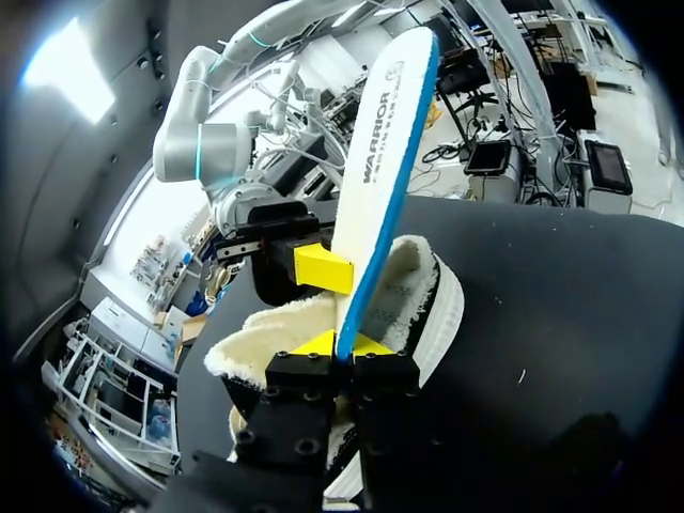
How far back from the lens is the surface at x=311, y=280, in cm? It's about 14.0 centimetres away.
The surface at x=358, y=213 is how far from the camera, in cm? Roughly 12.1 centimetres from the viewpoint.
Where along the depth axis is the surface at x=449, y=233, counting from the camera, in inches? That's 7.9 inches.
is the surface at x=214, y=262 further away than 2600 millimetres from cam No.
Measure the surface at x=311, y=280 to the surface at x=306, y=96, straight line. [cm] My estimate is 170.8 centimetres.
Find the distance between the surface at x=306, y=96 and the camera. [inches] Somewhere near 54.0 inches.
